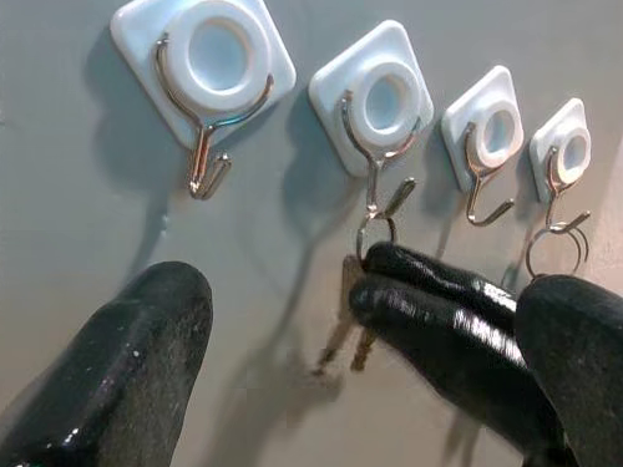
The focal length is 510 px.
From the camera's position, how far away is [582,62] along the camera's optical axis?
0.756 ft

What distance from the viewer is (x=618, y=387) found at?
0.227 ft

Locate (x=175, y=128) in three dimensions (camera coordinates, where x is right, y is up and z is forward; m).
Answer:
(-0.036, 0.028, 0.138)

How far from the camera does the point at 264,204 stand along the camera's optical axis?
0.159 metres

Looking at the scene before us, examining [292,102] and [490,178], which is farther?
[490,178]

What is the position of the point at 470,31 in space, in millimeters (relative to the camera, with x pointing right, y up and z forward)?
(59, 75, 187)

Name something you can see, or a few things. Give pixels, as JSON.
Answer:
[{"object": "keys", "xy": [363, 350]}]

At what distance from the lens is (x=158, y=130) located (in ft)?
0.448

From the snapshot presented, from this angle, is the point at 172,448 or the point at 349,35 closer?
the point at 172,448

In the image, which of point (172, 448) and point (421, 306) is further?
point (421, 306)

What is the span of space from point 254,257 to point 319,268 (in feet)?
0.085

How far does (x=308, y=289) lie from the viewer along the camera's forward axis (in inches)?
6.92

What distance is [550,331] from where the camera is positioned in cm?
8.8

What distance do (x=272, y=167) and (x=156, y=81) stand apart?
0.042 metres

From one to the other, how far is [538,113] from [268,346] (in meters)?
0.157

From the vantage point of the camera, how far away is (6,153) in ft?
0.398

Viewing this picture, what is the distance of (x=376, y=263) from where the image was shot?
0.547 ft

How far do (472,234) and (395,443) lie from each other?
3.87 inches
